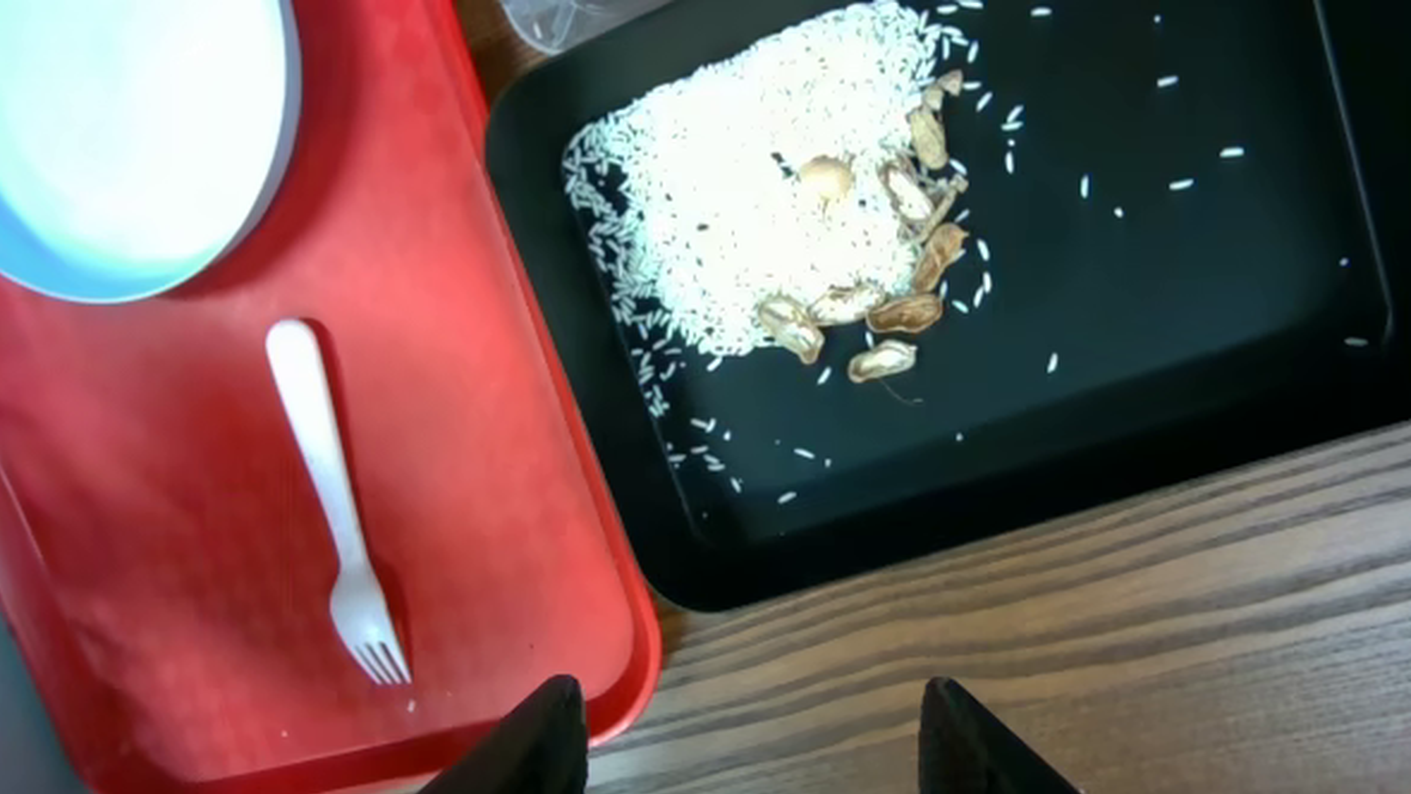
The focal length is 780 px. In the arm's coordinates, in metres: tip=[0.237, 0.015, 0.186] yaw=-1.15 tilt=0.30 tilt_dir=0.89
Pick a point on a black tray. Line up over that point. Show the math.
Black tray: at (1192, 285)
Going straight down, the gripper lands at: (827, 437)
Gap right in the image ~ 0.119 m
Gap up in the image ~ 0.056 m
Image right, in the arm's axes = (cos(yaw), sin(yaw)) = (cos(-1.15), sin(-1.15)) = (0.408, -0.913)
Image up, in the arm's axes = (-sin(yaw), cos(yaw)) = (0.913, 0.408)
Move = gap right * image right + gap up * image up = 0.119 * (0.408, -0.913) + 0.056 * (0.913, 0.408) = (0.100, -0.086) m
Target = tip + move = (0.237, 0.015) + (0.100, -0.086) = (0.337, -0.071) m
Distance to move = sqrt(0.100**2 + (-0.086)**2) = 0.132 m
Lined up already (within 0.02 m)? 0.132 >= 0.02, so no
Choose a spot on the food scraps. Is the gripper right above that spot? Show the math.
Food scraps: at (807, 216)
Going straight down, the gripper lands at: (827, 437)
Gap right in the image ~ -0.009 m
Gap up in the image ~ 0.078 m
Image right, in the arm's axes = (cos(yaw), sin(yaw)) = (cos(-1.15), sin(-1.15)) = (0.408, -0.913)
Image up, in the arm's axes = (-sin(yaw), cos(yaw)) = (0.913, 0.408)
Move = gap right * image right + gap up * image up = -0.009 * (0.408, -0.913) + 0.078 * (0.913, 0.408) = (0.068, 0.040) m
Target = tip + move = (0.237, 0.015) + (0.068, 0.040) = (0.305, 0.055) m
Distance to move = sqrt(0.068**2 + 0.040**2) = 0.079 m
Lined up (within 0.02 m)? 0.079 >= 0.02, so no
